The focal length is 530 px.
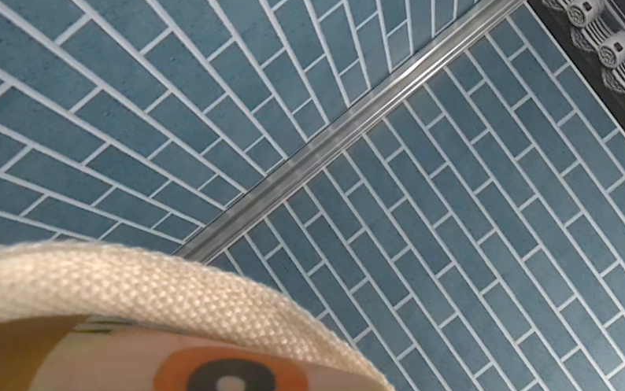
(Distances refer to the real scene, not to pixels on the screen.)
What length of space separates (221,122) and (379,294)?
1.005 ft

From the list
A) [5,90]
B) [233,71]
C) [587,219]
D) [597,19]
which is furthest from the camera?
[597,19]

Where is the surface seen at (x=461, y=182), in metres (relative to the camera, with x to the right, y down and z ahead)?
(0.227, -0.017, 0.801)

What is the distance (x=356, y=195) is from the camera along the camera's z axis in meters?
0.830

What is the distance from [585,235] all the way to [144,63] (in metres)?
0.597

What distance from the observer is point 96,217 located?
0.684 metres

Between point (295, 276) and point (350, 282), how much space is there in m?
0.084

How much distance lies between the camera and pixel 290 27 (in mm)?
633

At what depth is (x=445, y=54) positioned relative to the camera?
32.78 inches

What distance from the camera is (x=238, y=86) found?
65.4 cm

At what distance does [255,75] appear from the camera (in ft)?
2.165

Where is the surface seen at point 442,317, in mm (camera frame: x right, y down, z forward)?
(193, 169, 757)

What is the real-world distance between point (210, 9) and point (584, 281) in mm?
575

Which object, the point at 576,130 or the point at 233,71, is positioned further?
the point at 576,130

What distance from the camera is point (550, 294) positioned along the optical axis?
72.8 cm

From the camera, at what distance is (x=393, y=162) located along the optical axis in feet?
2.725

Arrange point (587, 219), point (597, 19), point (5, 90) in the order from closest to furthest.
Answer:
point (5, 90) < point (587, 219) < point (597, 19)

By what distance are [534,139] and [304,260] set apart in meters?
0.391

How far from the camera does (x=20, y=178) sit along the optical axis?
0.575 meters

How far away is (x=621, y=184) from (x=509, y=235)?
0.185 metres

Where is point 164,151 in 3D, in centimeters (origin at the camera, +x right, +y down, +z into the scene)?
(-15.6, -3.7, 66.7)

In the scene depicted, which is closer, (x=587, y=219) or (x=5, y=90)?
(x=5, y=90)

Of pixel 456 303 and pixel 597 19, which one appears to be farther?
pixel 597 19
